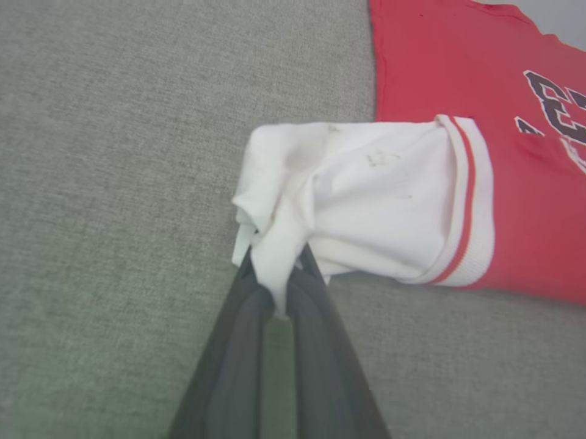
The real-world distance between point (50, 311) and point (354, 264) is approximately 4.1 in.
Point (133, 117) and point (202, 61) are 2.0 in apart.
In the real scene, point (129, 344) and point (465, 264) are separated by 4.8 in, point to point.
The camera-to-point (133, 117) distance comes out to 5.0 in.
